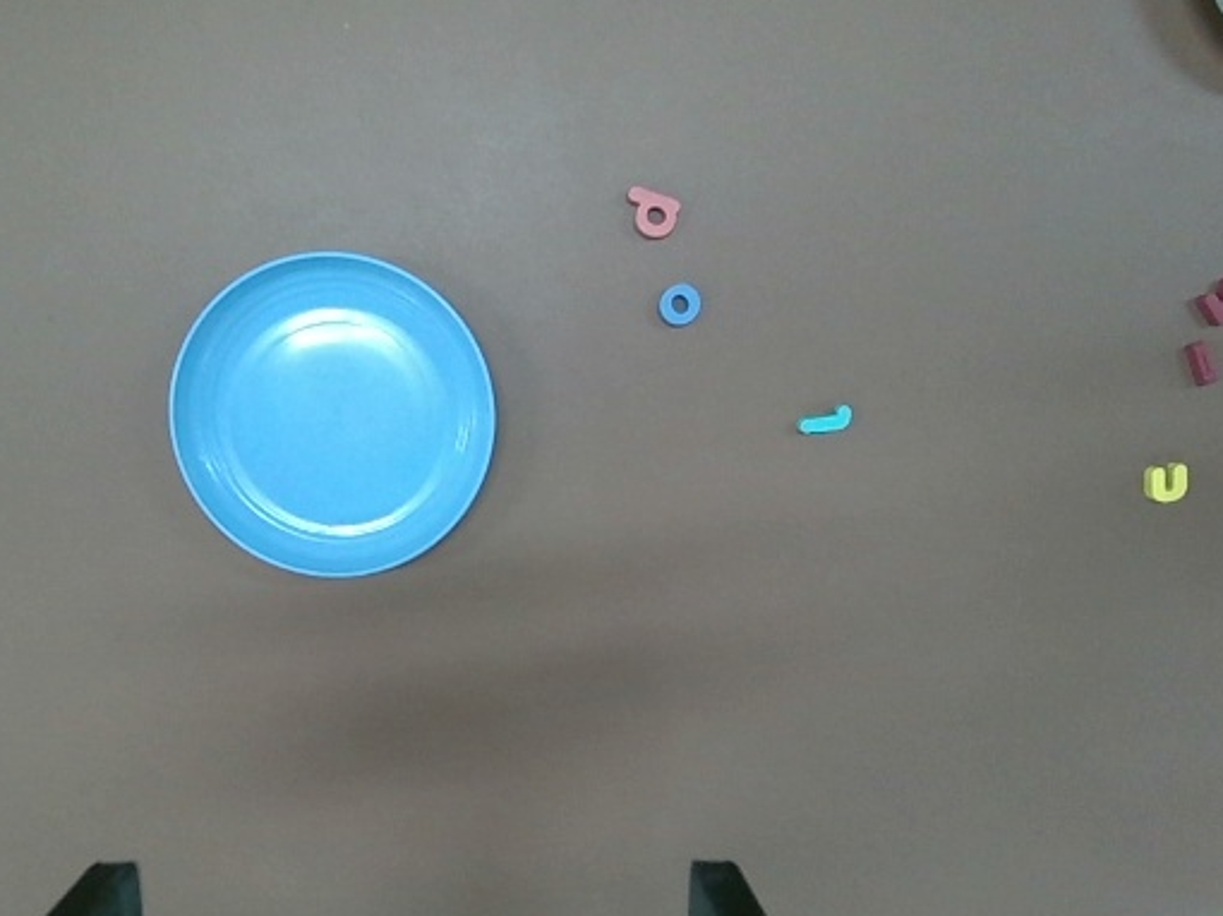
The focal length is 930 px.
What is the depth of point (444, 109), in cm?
55.3
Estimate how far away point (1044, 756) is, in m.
0.641
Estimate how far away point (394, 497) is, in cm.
59.0
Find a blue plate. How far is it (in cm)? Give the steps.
Position in the image: (334, 406)
Edge pixels: (332, 252), (332, 576)
Apparent size = 576 - 252 = 324 px
True size: about 19.7 cm
Distance from the camera = focal length * true size / apparent size = 930 * 19.7 / 324 = 56.5 cm
